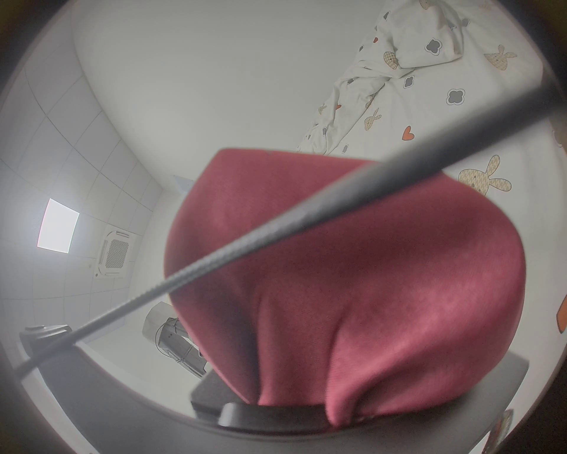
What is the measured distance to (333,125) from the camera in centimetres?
58.7

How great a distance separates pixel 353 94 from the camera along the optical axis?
17.33 inches

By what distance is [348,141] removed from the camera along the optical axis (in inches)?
20.71

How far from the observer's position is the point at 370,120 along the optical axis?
0.398 meters

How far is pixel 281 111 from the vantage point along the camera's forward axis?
95.0 centimetres

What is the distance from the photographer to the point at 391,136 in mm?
301

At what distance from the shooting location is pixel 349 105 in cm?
48.1

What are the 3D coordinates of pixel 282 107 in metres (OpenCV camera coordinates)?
(0.003, -0.862, 0.917)

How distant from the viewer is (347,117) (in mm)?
509

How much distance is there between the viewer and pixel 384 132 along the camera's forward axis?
0.329m

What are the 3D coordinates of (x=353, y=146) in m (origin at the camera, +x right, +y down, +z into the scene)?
(0.257, -0.294, 0.478)
